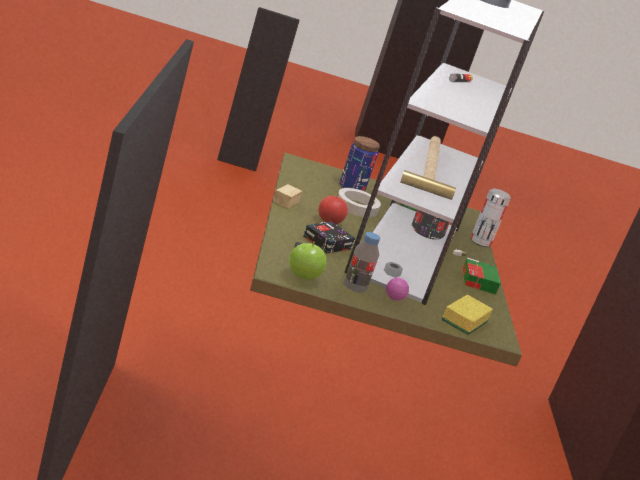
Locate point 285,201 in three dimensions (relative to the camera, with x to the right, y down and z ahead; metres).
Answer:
(-0.077, -0.086, 2.134)

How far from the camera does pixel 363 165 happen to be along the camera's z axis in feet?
7.579

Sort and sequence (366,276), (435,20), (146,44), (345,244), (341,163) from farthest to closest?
(146,44) → (341,163) → (345,244) → (366,276) → (435,20)

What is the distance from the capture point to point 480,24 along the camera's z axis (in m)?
1.702

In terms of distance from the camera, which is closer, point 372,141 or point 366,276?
point 366,276

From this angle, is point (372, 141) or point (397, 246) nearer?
point (397, 246)

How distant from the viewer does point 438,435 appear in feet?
9.600

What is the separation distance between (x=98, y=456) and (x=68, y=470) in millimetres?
95

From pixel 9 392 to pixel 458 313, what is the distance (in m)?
1.298

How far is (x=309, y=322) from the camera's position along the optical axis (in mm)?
3315

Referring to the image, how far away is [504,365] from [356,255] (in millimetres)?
1763

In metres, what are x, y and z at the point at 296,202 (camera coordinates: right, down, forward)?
(-0.053, -0.085, 2.172)

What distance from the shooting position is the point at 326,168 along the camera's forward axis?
2.445m

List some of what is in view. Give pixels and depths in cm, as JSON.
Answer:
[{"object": "box", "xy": [329, 237], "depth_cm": 199.4}, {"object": "jar", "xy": [359, 163], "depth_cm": 230.8}]

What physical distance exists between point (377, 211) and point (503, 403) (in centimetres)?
124.0

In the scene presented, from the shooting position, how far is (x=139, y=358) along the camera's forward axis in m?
2.824

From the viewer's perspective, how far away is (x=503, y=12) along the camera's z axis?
1903 mm

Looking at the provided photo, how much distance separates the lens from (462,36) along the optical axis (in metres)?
4.933
